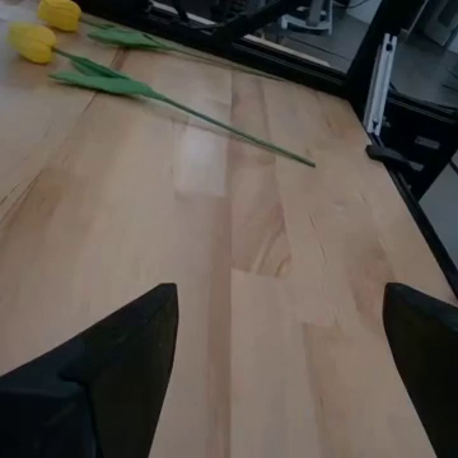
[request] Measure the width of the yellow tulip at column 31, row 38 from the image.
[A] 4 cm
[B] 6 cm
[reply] [A]
